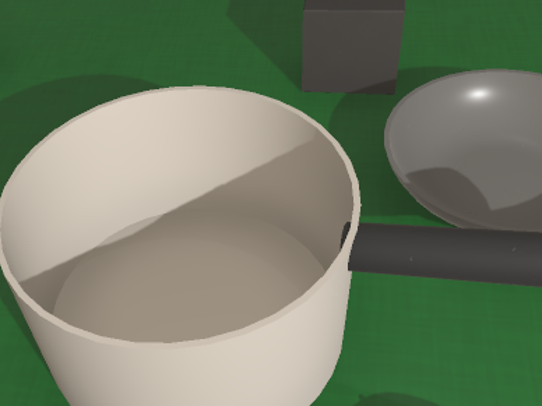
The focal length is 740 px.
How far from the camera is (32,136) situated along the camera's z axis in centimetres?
52.4

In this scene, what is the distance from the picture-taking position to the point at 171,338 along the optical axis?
1.295 ft

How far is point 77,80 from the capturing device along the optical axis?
57.2 cm

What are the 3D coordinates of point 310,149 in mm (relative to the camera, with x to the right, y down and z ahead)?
(20, -27, 387)

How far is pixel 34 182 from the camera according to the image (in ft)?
1.219

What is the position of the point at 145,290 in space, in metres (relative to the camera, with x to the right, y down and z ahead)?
(-0.071, 0.051, 0.418)

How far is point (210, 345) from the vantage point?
0.935 feet

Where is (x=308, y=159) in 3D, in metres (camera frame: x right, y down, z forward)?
(0.019, -0.023, 0.394)

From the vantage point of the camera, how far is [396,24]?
0.504 meters

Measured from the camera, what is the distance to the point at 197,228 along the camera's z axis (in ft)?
1.481

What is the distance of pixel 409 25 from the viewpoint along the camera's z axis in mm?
606

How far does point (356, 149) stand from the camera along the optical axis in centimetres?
50.4
